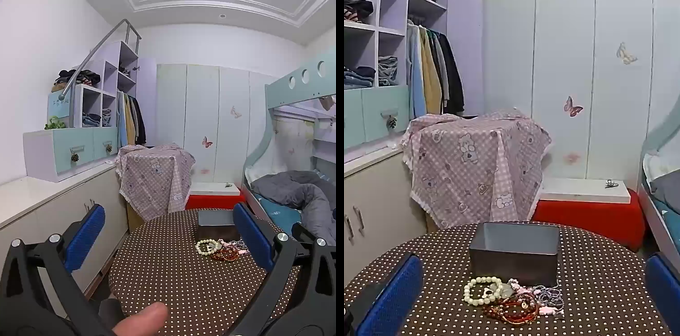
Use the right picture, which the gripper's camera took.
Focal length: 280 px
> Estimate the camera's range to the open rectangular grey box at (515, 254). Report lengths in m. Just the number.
0.42
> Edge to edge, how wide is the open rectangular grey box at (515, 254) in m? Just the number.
0.14
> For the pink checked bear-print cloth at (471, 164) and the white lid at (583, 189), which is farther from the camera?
white lid
